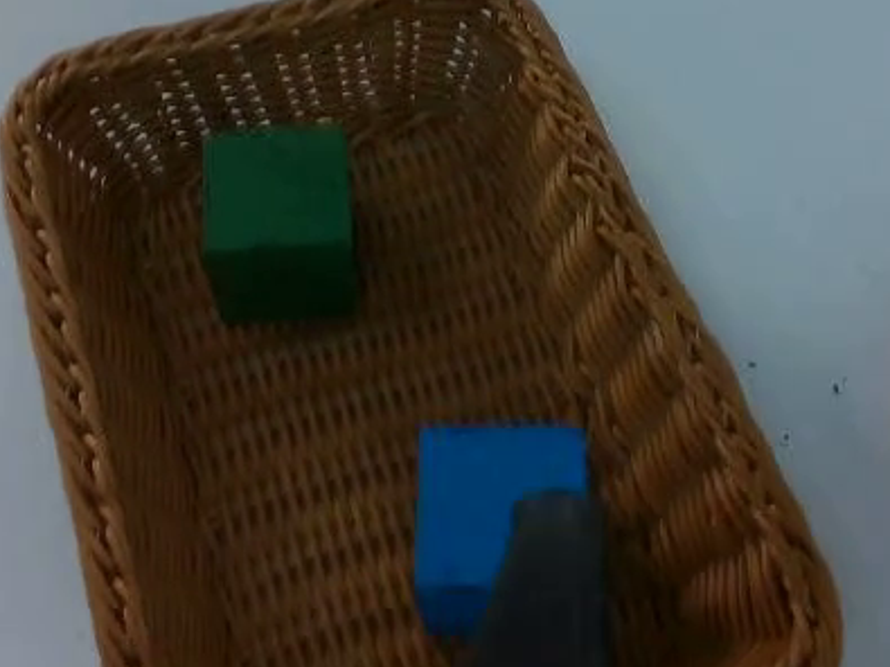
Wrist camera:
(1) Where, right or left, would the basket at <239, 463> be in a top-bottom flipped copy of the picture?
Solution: left
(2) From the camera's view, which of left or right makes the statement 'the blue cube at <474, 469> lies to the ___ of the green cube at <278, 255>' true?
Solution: right
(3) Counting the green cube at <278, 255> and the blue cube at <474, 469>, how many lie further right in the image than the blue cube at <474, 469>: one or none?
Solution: none
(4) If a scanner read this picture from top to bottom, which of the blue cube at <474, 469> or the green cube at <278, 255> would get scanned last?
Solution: the blue cube
